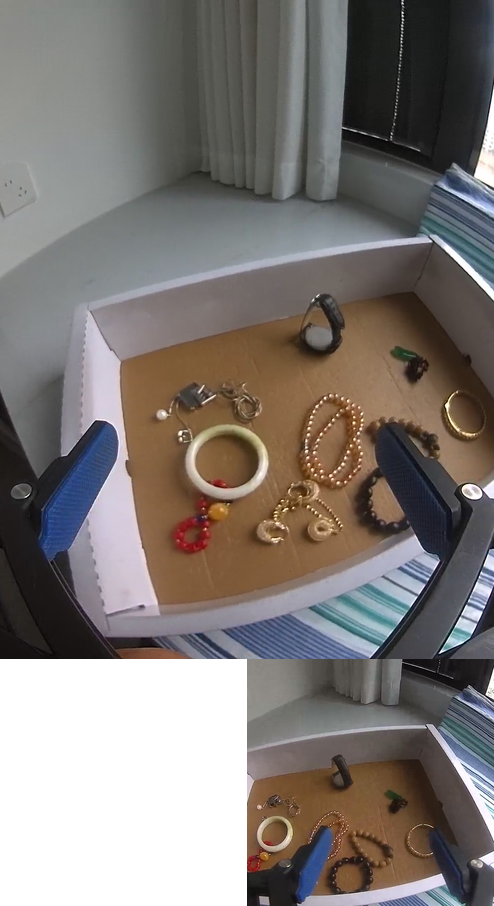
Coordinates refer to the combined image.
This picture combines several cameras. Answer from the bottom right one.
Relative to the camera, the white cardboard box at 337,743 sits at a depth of 0.363 metres.
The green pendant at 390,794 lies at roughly 0.363 metres from the camera.
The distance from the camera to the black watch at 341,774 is 0.350 metres.
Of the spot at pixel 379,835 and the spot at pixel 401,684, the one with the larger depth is the spot at pixel 401,684.
